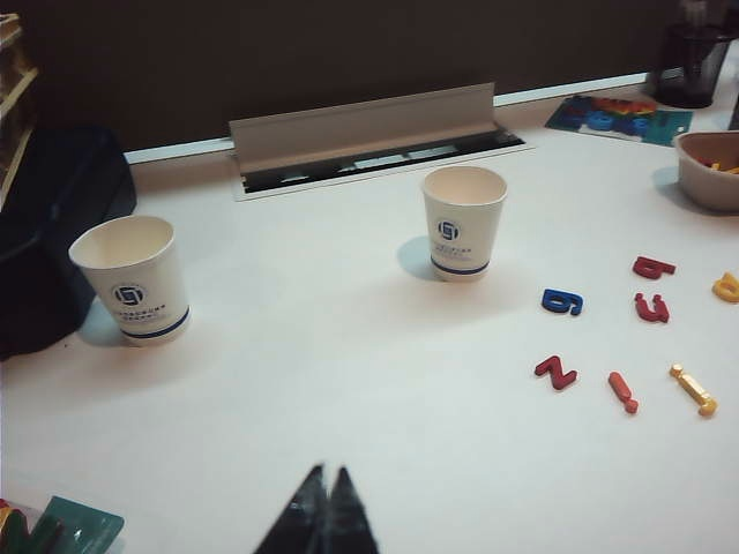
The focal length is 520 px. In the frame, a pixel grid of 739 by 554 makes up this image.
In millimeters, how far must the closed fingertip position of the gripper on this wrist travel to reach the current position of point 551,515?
249

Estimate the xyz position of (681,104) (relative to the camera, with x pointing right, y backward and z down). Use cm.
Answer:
(45.0, -78.4, -25.9)

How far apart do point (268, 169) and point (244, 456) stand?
43.0cm

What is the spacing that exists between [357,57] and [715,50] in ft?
1.649

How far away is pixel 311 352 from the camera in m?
0.409

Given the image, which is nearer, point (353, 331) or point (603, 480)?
point (603, 480)

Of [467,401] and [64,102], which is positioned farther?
[64,102]

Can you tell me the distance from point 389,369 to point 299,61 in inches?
18.21

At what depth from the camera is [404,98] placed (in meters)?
0.712

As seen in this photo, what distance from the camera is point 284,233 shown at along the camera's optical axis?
1.806 ft

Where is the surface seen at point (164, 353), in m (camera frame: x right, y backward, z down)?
(-0.170, -0.416, 0.060)

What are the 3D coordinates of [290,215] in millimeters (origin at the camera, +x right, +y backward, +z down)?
(-98, -579, -70)

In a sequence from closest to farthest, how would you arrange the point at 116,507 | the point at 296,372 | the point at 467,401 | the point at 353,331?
the point at 116,507
the point at 467,401
the point at 296,372
the point at 353,331

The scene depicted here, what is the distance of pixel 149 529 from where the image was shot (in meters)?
0.302

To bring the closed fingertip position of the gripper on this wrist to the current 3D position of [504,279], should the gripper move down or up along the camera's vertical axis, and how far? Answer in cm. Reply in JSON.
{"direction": "up", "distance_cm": 3.6}

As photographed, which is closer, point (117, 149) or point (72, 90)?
point (117, 149)

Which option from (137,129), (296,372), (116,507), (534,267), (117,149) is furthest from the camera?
(137,129)

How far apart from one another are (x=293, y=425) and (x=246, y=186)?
0.371m

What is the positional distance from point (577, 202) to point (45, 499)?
1.764 ft

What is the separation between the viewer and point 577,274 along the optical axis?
0.474m

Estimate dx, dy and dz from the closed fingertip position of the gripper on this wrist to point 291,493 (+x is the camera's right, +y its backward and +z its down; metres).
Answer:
(-0.043, -0.220, 0.091)

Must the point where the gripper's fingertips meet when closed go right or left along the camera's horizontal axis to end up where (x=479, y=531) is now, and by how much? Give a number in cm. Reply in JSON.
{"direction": "right", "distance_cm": 6.5}

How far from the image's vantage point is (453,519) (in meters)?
0.299

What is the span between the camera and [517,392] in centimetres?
36.8

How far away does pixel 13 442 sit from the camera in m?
0.354

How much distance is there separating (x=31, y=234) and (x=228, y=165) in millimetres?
323

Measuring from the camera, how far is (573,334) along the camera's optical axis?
413 millimetres
